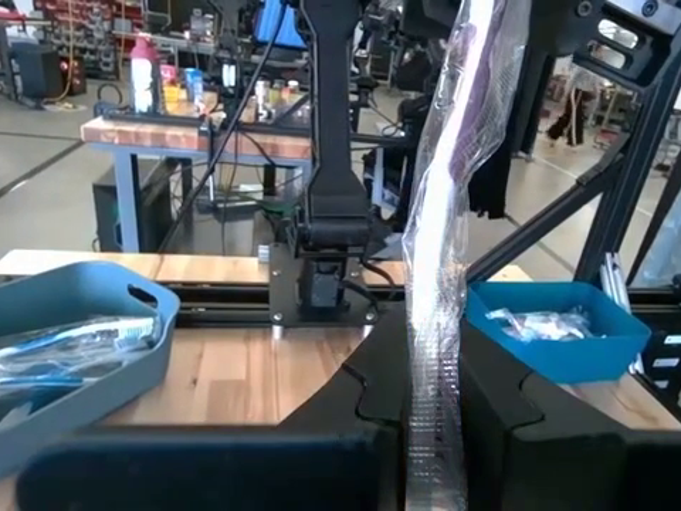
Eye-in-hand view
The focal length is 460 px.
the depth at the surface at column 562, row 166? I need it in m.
The distance between the lens and the surface at column 562, row 166 is 3.83m.
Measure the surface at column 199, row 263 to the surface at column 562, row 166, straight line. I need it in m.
In the real scene, the surface at column 199, row 263 and the surface at column 562, row 166 are separated by 3.89m, point to point.
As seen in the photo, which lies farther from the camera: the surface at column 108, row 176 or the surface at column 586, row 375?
From the camera's viewpoint, the farther of the surface at column 108, row 176 and the surface at column 586, row 375 is the surface at column 108, row 176.
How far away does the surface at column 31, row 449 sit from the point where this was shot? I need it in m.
The camera sees the surface at column 31, row 449 at a depth of 0.36m.
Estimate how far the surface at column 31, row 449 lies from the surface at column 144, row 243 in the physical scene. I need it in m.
Straight-line distance, the surface at column 144, row 243 to the surface at column 31, row 449: 1.49m.
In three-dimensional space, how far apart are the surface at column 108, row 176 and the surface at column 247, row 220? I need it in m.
The real-world distance between the surface at column 108, row 176 and the surface at column 247, row 220 is approximately 0.74m.
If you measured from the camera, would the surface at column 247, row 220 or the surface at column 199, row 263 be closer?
The nearer to the camera, of the surface at column 247, row 220 and the surface at column 199, row 263, is the surface at column 199, row 263.
